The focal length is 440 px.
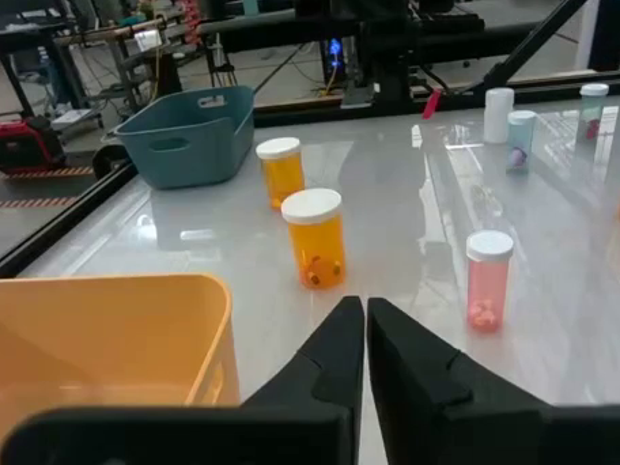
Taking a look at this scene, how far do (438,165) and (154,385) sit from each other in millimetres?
387

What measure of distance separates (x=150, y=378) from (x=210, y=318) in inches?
2.88

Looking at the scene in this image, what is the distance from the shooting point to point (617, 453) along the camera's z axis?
0.114ft

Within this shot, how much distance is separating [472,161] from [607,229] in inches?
6.82

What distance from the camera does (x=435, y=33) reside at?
69.4 centimetres

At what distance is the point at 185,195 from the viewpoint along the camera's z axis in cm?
54.7

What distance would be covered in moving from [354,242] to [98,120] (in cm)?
364.0

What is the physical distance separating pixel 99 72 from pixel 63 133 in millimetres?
665

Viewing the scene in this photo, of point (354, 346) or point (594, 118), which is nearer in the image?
point (354, 346)

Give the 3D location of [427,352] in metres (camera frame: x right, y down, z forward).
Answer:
(0.020, 0.020, 0.074)

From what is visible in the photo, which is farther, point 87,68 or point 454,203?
point 87,68

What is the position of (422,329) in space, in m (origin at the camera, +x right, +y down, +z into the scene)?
(0.022, 0.019, 0.084)

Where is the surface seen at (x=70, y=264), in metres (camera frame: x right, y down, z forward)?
(-0.246, 0.033, 0.457)

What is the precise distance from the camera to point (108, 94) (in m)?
3.589

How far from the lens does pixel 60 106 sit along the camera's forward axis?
357.3 centimetres

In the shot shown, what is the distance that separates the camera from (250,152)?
669mm

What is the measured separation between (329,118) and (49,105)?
3.605m

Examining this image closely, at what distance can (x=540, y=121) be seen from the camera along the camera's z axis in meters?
0.564

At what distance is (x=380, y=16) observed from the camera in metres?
0.652

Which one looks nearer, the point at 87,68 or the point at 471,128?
the point at 471,128

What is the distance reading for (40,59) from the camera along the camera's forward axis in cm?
353.8

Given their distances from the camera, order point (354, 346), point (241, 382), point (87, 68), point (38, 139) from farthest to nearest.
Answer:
point (87, 68)
point (38, 139)
point (241, 382)
point (354, 346)

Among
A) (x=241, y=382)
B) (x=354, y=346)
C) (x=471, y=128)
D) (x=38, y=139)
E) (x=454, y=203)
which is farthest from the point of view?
(x=38, y=139)
